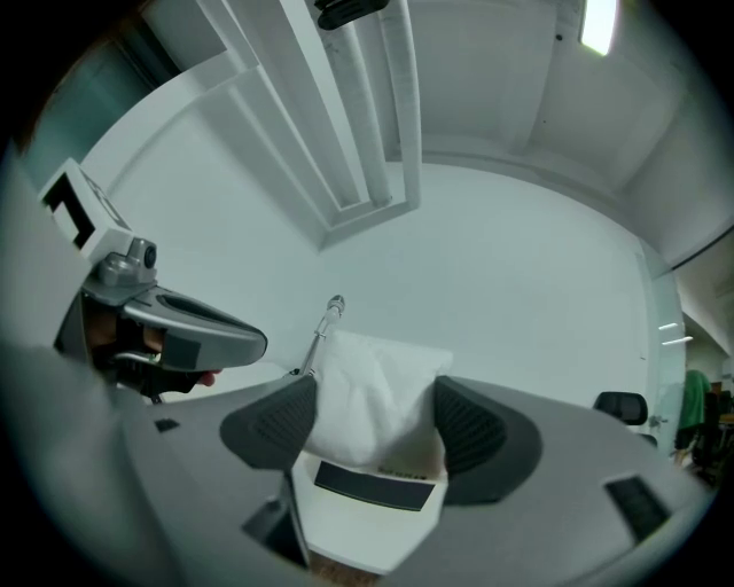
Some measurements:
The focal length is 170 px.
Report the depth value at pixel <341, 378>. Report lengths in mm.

That's 94 mm.

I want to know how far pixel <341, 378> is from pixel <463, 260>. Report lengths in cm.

They're about 88.8 cm apart.

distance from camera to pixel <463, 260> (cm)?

Its depth is about 80.5 cm.

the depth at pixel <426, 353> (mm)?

That's 99 mm.

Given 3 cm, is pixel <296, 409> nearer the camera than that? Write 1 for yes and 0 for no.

0

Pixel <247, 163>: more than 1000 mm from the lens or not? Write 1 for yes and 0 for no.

0

